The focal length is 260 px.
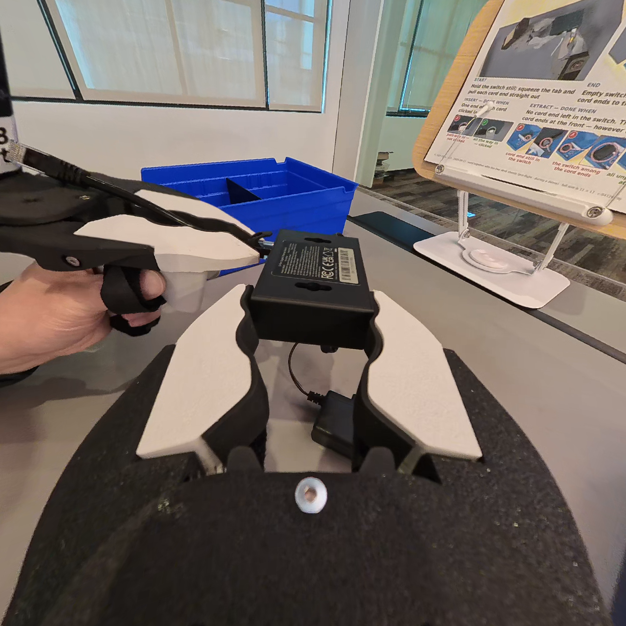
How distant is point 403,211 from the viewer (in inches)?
25.69

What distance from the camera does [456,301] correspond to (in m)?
0.381

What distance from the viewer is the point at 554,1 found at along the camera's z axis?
30.7cm

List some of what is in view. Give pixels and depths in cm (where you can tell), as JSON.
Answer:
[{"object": "black switch", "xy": [315, 264], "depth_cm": 13.5}, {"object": "grey table", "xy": [474, 355], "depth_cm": 30.1}, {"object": "black adapter", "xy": [333, 426], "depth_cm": 20.5}, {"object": "blue divided bin", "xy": [257, 193]}]

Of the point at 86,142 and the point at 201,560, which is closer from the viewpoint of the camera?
the point at 201,560

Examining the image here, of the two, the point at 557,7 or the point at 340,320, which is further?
the point at 557,7

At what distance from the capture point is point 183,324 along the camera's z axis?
304mm

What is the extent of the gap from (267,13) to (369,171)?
1796 millimetres

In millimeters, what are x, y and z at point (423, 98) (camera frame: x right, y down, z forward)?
(1644, -3197, 3923)

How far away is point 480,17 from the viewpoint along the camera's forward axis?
361 mm

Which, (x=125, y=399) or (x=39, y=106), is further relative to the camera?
(x=39, y=106)

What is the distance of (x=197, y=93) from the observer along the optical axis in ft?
7.510

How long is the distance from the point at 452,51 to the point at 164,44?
3.986 meters

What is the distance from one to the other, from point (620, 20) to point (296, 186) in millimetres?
455

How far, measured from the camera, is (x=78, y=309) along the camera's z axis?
0.159 metres

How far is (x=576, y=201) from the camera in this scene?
291mm

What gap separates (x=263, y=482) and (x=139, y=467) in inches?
1.11

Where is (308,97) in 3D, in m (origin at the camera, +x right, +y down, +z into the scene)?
(-0.048, -2.366, 2.886)
